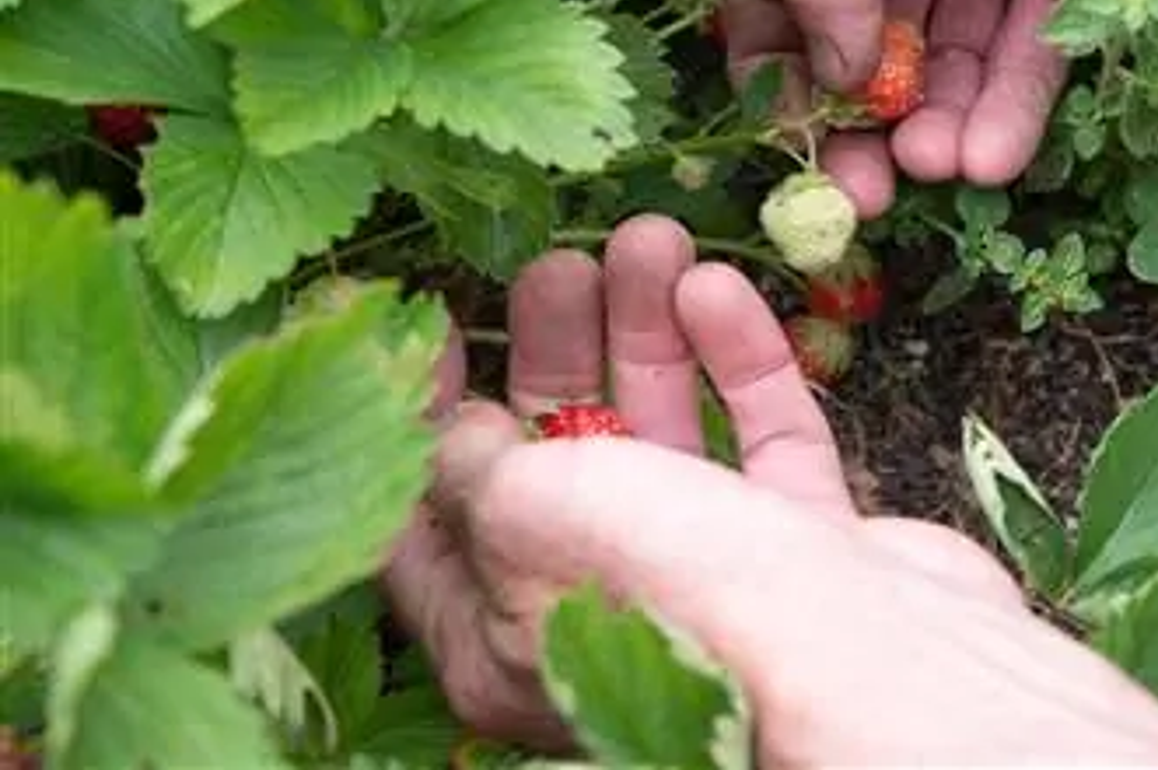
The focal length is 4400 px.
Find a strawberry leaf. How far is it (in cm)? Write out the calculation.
Pixel: (295, 467)
Opposite edges: (169, 642), (414, 302)
Size in pixels = √((414 − 169)² + (642 − 302)²) = 419 px
True size ≈ 8.5 cm
Depth = focal length × true size ÷ size in pixels = 4400 × 8.5 ÷ 419 = 89.3 cm
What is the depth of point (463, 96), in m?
1.032
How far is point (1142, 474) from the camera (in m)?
1.092
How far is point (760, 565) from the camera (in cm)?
95.6
